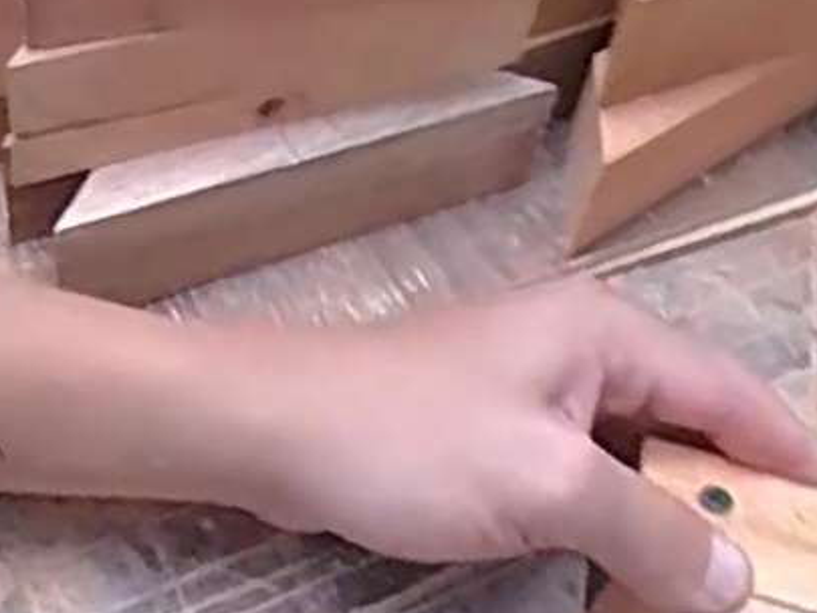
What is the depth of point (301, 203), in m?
0.362
